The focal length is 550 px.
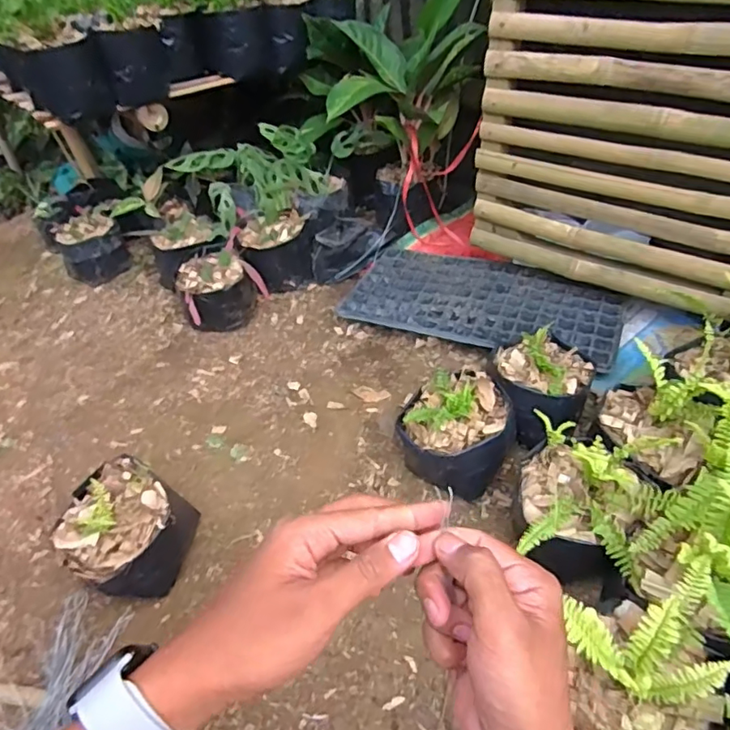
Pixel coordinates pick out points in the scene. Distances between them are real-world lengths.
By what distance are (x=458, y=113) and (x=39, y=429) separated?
119.7 cm

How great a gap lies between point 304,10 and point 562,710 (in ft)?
4.705

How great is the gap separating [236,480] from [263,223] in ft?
2.105

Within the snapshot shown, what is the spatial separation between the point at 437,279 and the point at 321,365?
0.326 m

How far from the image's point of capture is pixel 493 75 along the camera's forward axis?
92.8 centimetres

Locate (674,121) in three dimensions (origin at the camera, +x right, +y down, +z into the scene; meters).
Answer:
(0.456, -0.359, 0.812)

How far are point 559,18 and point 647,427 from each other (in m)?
0.620

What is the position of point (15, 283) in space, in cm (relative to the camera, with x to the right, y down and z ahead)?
(-90.6, -21.2, 142.9)

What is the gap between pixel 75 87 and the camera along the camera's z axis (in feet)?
3.593

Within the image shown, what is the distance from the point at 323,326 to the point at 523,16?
654mm

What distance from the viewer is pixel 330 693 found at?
65.7 cm

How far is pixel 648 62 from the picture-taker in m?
0.813

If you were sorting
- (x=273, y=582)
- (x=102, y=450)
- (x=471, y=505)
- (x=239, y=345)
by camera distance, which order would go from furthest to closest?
(x=239, y=345) → (x=102, y=450) → (x=471, y=505) → (x=273, y=582)

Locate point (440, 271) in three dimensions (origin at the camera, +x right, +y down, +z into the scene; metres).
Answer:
(0.166, -0.206, 1.218)

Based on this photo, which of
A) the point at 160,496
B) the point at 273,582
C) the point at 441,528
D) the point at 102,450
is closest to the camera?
the point at 273,582

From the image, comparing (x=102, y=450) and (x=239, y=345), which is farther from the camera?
(x=239, y=345)

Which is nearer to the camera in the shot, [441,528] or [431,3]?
[441,528]

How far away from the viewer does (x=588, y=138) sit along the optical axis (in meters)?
0.918

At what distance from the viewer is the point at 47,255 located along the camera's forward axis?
1504mm

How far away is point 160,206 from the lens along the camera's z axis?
1.422m

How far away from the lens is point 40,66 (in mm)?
1052

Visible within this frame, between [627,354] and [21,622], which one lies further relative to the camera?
[627,354]

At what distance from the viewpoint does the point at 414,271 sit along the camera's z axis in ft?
4.033
